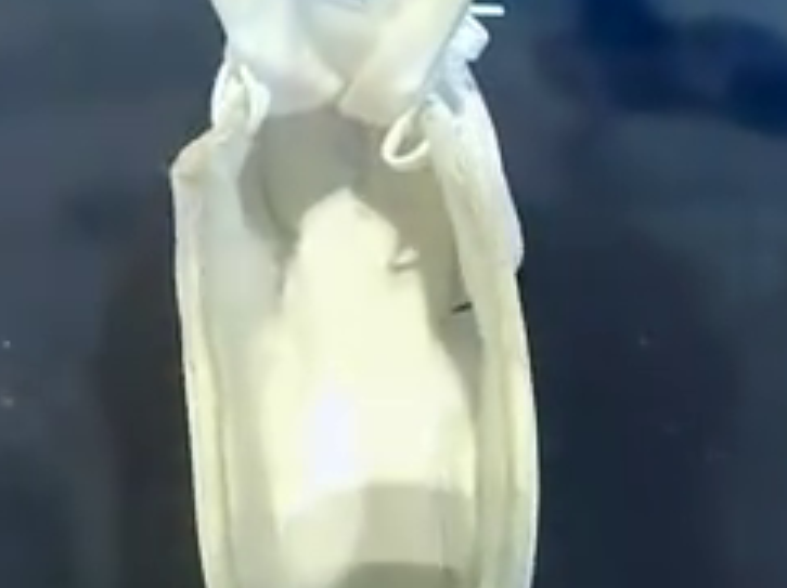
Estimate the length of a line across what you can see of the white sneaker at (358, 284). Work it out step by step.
Real size ≈ 7.2 cm
Endpoints: (176, 299), (520, 272)
Size in pixels = sqrt((520 - 176)^2 + (299 - 272)^2) = 345 px
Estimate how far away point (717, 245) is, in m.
0.255
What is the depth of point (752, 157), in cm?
27.3
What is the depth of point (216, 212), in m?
0.138
